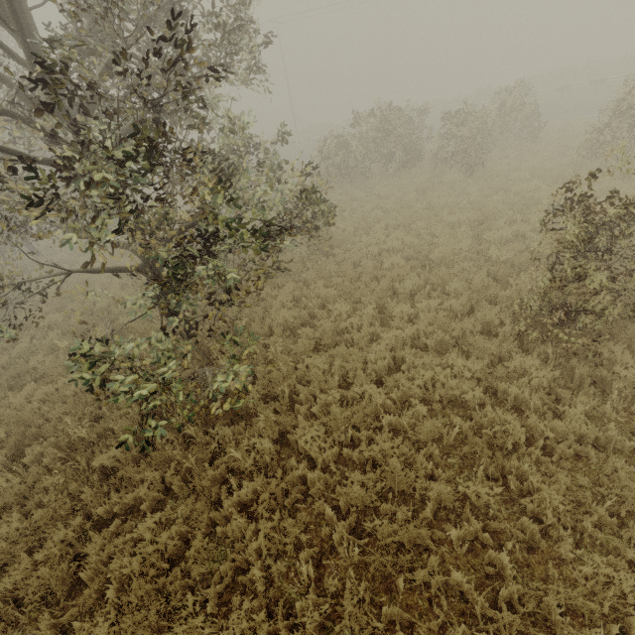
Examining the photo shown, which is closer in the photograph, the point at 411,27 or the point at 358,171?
the point at 358,171

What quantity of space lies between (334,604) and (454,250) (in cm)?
817

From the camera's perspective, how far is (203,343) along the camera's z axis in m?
8.21

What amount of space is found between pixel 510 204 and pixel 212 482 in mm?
11923

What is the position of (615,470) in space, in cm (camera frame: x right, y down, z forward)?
(399, 205, 425)

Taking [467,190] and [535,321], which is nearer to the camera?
[535,321]

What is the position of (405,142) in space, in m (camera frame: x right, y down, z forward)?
(4.51, -8.99, 16.30)

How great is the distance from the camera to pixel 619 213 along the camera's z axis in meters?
4.66

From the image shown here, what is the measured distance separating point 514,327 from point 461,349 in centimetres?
105

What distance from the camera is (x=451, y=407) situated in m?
5.56

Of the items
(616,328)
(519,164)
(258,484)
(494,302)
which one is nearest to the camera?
(258,484)

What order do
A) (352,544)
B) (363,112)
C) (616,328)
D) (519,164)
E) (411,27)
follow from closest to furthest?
1. (352,544)
2. (616,328)
3. (519,164)
4. (363,112)
5. (411,27)

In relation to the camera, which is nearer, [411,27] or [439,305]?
[439,305]

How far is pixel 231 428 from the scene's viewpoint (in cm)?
594

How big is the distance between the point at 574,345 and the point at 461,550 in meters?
3.56

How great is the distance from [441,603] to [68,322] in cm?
1314

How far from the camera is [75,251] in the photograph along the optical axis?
19.5 meters

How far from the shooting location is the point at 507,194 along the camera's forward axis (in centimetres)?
1071

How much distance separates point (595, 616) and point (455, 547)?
1347mm

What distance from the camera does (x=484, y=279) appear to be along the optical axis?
788 cm

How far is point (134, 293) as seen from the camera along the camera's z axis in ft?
38.9

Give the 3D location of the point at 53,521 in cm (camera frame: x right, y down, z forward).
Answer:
(-426, 328, 511)
